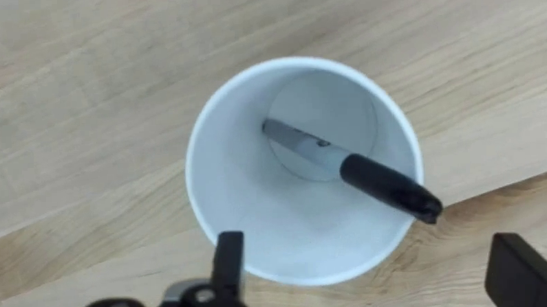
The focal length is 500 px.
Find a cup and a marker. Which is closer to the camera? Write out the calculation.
Cup: at (322, 231), depth ≈ 23.4 cm
Marker: at (368, 175), depth ≈ 19.2 cm
Comparison: 19.2 < 23.4
Closer to the camera: marker
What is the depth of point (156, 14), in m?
0.28
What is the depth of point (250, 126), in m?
0.26
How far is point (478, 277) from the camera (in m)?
0.30
